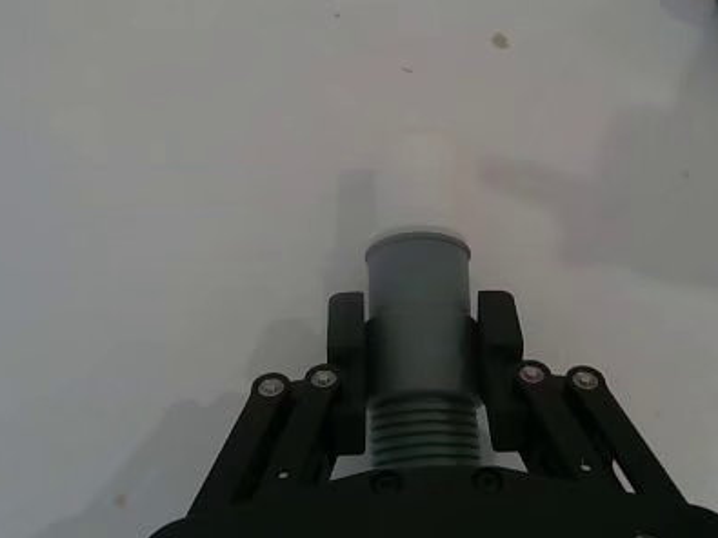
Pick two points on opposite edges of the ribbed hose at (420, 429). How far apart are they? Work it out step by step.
Real size: about 2.3 cm
Edges: (369, 432), (476, 427)
Apparent size = sqrt((476 - 369)^2 + (432 - 427)^2) = 107 px
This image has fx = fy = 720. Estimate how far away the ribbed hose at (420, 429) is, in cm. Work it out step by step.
Distance = focal length * real size / apparent size = 720 * 2.3 / 107 = 15.5 cm
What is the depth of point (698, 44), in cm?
22.8
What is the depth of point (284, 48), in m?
0.223
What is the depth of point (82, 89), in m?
0.215
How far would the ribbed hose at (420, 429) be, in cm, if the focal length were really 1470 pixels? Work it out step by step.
Distance = focal length * real size / apparent size = 1470 * 2.3 / 107 = 31.6 cm
